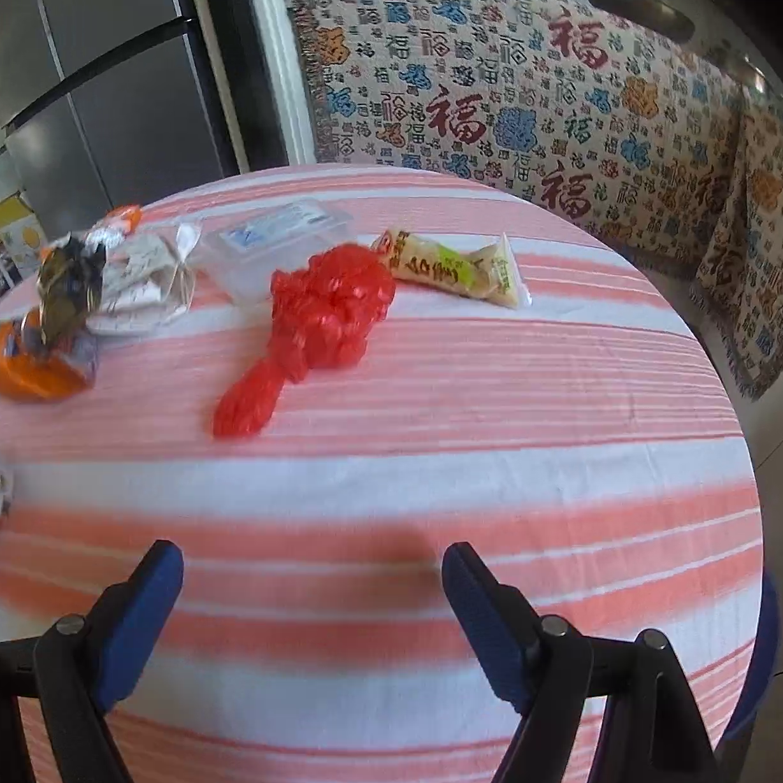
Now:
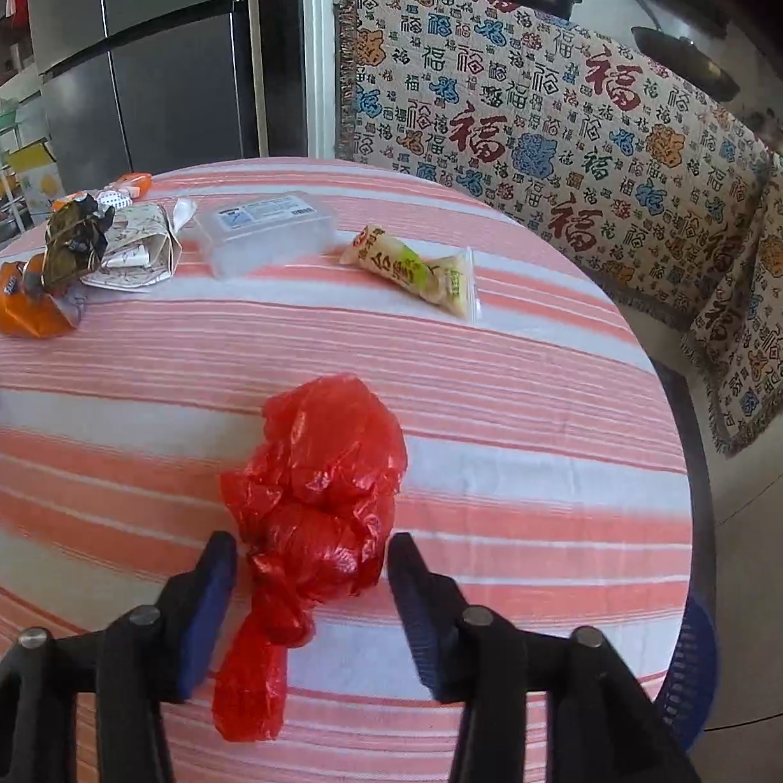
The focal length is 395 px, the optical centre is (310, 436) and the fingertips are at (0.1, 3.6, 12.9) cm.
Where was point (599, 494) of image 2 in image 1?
[677, 474]
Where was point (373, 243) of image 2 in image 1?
[403, 248]
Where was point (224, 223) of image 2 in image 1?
[236, 243]
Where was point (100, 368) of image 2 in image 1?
[126, 425]
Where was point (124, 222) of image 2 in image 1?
[124, 258]
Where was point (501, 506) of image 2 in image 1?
[598, 507]
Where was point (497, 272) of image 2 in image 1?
[526, 256]
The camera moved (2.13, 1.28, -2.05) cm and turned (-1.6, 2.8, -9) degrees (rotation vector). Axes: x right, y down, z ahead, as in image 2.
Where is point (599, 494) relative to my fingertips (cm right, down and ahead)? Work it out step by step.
Same point in image 1: (677, 474)
Lens distortion: too large to triangulate
Estimated depth: about 15.4 cm
Right of the camera: about 14.2 cm
Down from the camera: about 2.8 cm
From the fingertips = (right, down, depth) - fingertips = (14.2, 2.8, 15.4) - (0.1, 3.6, 12.9) = (14.1, -0.8, 2.5) cm
Would closing now pinch that exact spot? no
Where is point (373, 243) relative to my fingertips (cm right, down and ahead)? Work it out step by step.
Same point in image 1: (403, 248)
Lens distortion: too large to triangulate
Estimated depth: about 22.0 cm
Right of the camera: about 3.9 cm
Down from the camera: about -11.9 cm
From the fingertips = (right, down, depth) - fingertips = (3.9, -11.9, 22.0) - (0.1, 3.6, 12.9) = (3.8, -15.5, 9.1) cm
Would closing now pinch that exact spot? no
